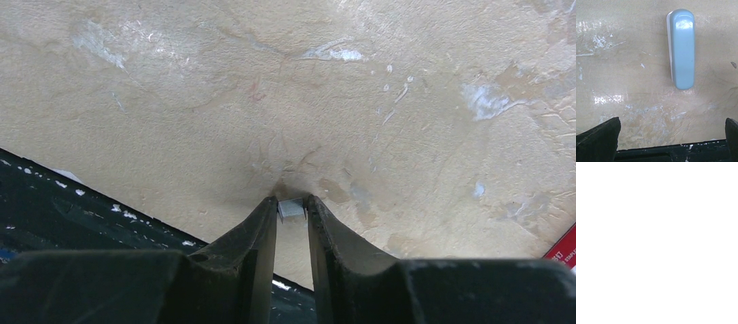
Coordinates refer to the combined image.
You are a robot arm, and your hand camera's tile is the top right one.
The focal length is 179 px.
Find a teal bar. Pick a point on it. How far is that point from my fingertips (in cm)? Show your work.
Where the fingertips would meet: pixel (672, 121), depth: about 14.8 cm
Teal bar: pixel (682, 47), depth: about 22.1 cm
Ahead = object depth - fingertip depth = 22.1 - 14.8 = 7.3 cm
Right of the fingertips: about 0.8 cm
Down from the fingertips: about -8.0 cm
Total distance = sqrt(ahead^2 + right^2 + down^2) = sqrt(7.3^2 + 0.8^2 + (-8.0)^2) = 10.9 cm
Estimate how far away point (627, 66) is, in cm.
26.3
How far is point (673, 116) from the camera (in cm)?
30.1
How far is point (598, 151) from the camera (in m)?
0.11
